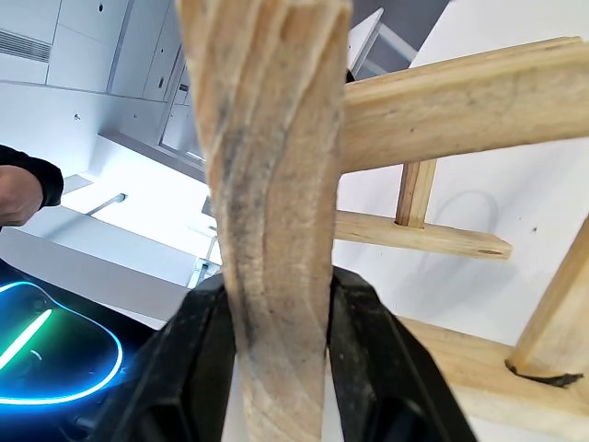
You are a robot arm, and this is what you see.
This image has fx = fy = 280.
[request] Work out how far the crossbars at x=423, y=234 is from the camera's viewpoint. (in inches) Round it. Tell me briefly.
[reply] I'd estimate 9 in.
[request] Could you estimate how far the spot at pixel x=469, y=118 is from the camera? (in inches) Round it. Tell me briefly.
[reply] The spot at pixel x=469, y=118 sits about 3 in away.
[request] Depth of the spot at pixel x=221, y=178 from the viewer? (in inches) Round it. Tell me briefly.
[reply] Depth: 3 in.
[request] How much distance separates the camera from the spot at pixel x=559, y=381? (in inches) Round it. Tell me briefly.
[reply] Its depth is about 4 in.
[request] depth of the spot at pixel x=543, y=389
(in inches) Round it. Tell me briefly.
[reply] I'd estimate 4 in.
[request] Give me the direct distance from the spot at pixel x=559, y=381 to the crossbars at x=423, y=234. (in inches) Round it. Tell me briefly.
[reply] Around 5 in.
